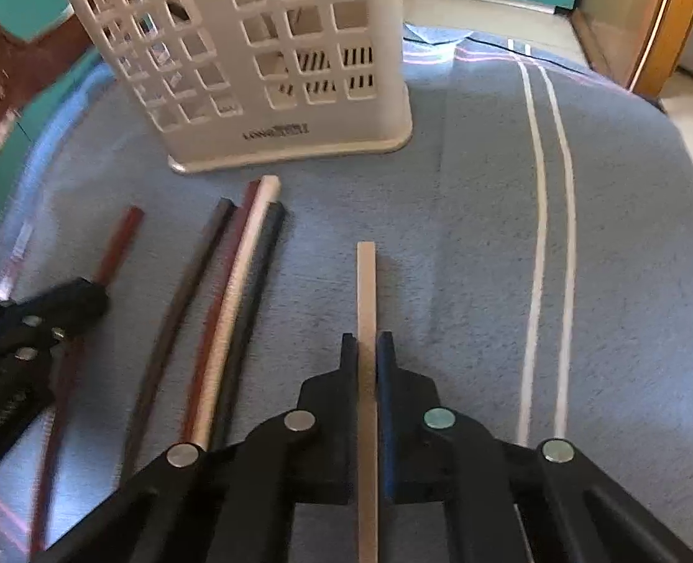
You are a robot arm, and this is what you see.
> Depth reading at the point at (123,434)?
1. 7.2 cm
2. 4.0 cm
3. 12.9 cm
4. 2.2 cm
3
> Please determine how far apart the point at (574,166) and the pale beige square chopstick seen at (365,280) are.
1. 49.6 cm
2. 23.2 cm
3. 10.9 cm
3
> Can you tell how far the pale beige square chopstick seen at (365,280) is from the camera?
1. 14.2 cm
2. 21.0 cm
1
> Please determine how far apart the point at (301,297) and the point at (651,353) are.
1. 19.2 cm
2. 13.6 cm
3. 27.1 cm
2
